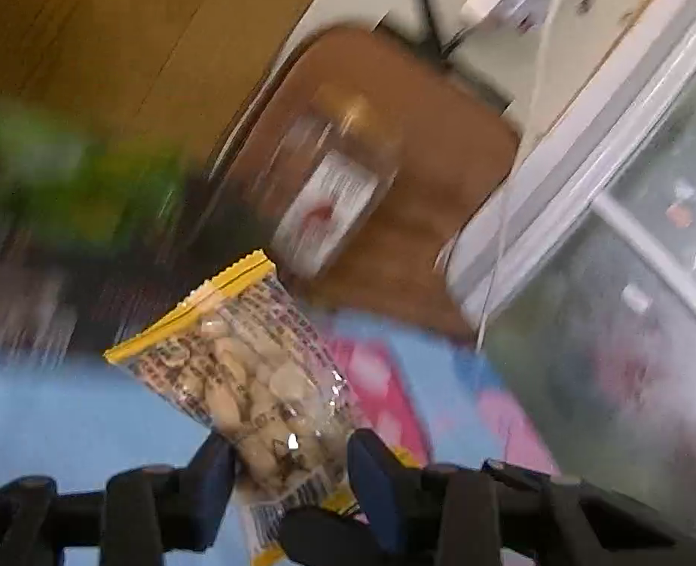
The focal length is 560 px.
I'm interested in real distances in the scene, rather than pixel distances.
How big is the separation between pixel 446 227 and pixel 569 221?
0.169 meters

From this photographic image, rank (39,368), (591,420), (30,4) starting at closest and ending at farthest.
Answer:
(39,368) < (30,4) < (591,420)

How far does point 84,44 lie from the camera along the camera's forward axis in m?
0.393

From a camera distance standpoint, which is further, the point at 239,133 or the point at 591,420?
the point at 591,420

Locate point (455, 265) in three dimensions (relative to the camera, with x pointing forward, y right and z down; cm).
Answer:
(80.3, 15.6, -2.6)

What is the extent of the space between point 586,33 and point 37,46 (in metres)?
0.640

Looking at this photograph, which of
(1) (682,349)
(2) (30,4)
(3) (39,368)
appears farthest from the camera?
(1) (682,349)

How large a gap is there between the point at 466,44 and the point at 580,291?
0.341m

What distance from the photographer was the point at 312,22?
0.481 metres

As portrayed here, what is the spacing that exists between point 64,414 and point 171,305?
80 millimetres

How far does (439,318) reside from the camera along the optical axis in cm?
66.4

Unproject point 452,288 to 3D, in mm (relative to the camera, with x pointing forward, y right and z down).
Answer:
(804, 151, 7)

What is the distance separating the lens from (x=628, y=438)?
602 millimetres

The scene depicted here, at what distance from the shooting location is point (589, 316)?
673mm

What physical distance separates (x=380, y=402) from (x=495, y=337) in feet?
1.199

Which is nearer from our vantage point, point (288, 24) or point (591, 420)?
point (288, 24)

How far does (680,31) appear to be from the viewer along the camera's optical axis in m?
0.617

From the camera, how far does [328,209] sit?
1.585 feet

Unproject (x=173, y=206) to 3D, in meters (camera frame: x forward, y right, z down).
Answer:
(0.384, -0.123, -0.055)

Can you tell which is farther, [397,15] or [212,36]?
[397,15]

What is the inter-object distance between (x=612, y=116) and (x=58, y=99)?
2.182ft

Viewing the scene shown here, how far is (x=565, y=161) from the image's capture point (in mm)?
716

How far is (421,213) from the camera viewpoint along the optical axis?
0.706 metres
